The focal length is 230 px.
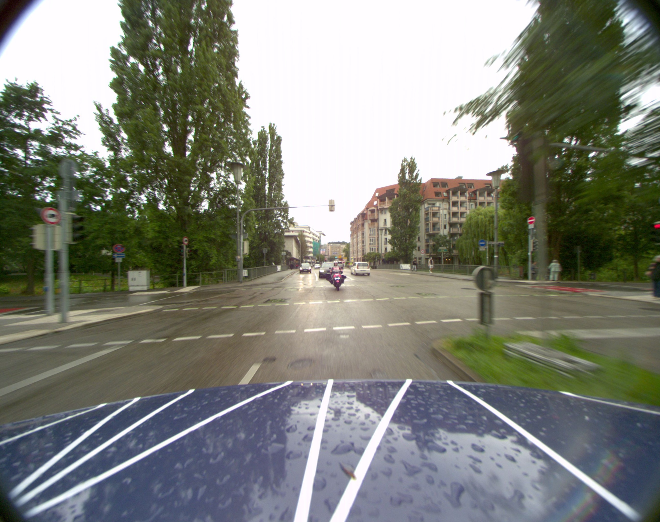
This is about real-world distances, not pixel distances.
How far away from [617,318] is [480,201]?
65.1 metres

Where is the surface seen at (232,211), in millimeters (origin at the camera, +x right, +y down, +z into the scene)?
(-7988, -4170, 18761)

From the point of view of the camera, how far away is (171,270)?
1725 centimetres

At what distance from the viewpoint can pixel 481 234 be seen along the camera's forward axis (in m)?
48.5

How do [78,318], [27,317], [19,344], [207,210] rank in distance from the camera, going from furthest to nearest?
[207,210]
[27,317]
[78,318]
[19,344]

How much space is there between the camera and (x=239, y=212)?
61.5ft

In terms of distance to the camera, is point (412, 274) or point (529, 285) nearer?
point (529, 285)

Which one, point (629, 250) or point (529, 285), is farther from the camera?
point (629, 250)

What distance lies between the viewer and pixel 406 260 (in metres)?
52.9

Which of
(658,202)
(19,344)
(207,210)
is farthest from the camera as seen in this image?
(207,210)

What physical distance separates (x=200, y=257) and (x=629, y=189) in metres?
20.3

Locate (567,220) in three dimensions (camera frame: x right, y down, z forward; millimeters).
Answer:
(18941, -3415, 18564)

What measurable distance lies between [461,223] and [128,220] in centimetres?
6762

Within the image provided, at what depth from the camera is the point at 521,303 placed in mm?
9291

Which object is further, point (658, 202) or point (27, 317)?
point (27, 317)

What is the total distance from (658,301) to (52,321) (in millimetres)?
22567

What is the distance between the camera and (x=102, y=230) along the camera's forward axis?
15223 mm

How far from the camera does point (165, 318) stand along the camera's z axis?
768cm

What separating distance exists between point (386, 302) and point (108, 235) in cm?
1830

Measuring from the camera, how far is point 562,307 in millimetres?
8626

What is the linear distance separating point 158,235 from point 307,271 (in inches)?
764

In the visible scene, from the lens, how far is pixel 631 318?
22.8ft

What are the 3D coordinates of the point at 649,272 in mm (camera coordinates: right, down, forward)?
(13013, 372, 9468)
